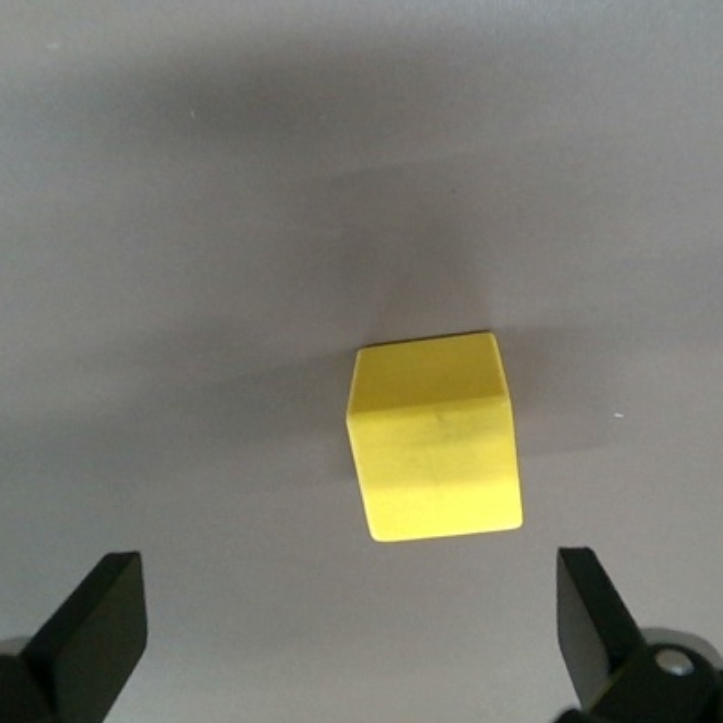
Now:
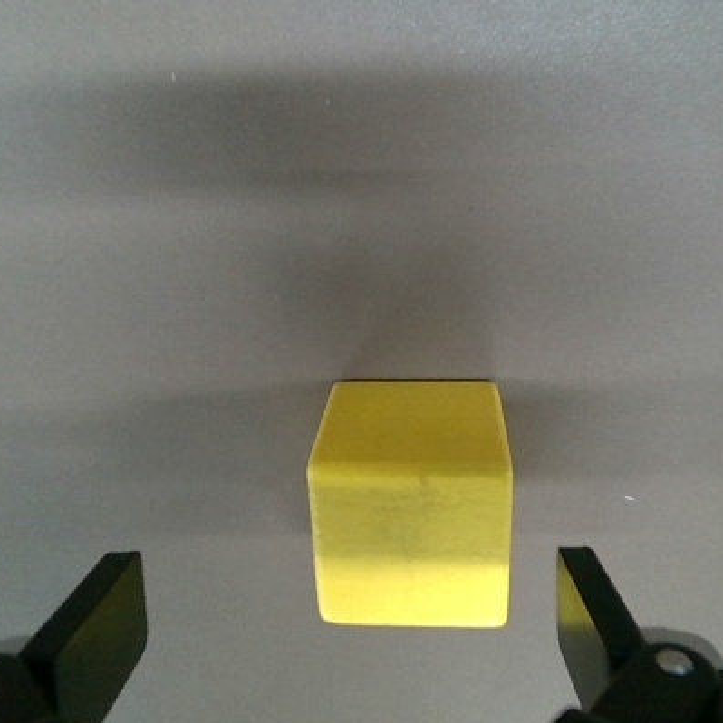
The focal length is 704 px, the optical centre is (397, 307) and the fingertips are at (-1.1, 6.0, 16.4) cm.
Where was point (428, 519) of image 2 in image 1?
[448, 448]
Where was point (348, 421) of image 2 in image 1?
[374, 379]
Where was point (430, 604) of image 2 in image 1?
[458, 516]
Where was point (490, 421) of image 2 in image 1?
[491, 365]
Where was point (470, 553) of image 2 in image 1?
[485, 471]
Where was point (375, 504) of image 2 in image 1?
[404, 441]
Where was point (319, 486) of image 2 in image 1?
[357, 432]
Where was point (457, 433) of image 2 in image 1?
[464, 378]
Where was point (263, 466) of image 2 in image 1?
[306, 424]
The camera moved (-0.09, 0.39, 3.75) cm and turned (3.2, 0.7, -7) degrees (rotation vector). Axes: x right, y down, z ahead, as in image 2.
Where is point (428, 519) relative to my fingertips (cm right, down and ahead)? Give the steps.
In image 1: (448, 448)
Lens distortion: small
Without the rotation = (448, 448) rotated by (-3.2, -0.7, 7) degrees = (420, 494)
Shift in y = 494 - 519 = -25 px
Pixels from centre = 494 - 307 = 187 px
Depth = (focal length * move down - pixels from centre * move ahead) / shift = (704 * 0.39 - 187 * 3.75) / (-25) = (274.56 - 701.25) / (-25) = -426.69 / (-25) = 17.1 cm
Right of the camera = (x - centre x) * depth / focal length = (428 - 397) * 17.1 / 704 = 0.8 cm
Down from the camera = (y - centre y) * depth / focal length = (519 - 307) * 17.1 / 704 = 5.1 cm
Offset = (right, down, depth) - fingertips = (0.8, 5.1, 17.1) - (-1.1, 6.0, 16.4) = (1.9, -0.9, 0.7) cm
Between the fingers? maybe
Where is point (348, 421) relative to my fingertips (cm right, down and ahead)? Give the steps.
In image 1: (374, 379)
Lens distortion: small
Without the rotation = (374, 379) rotated by (-3.2, -0.7, 7) degrees = (354, 415)
Shift in x = 354 - 348 = 6 px, too small to triangulate
Estimated depth ≈ 18.3 cm
Right of the camera = (x - centre x) * depth / focal length = (348 - 397) * 18.3 / 704 = -1.3 cm
Down from the camera = (y - centre y) * depth / focal length = (421 - 307) * 18.3 / 704 = 3.0 cm
Offset = (right, down, depth) - fingertips = (-1.3, 3.0, 18.3) - (-1.1, 6.0, 16.4) = (-0.2, -3.0, 1.9) cm
Between the fingers? no
